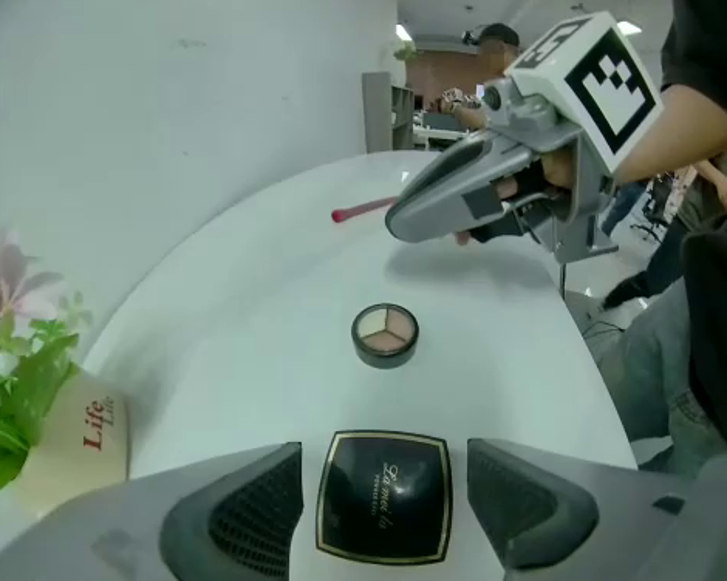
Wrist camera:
Can you see a black square compact? Answer in JSON.

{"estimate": true}

Point to the small round eyeshadow compact, then give the depth in cm. Answer in JSON.

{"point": [387, 332], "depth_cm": 16.1}

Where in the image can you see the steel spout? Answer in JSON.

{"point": null}

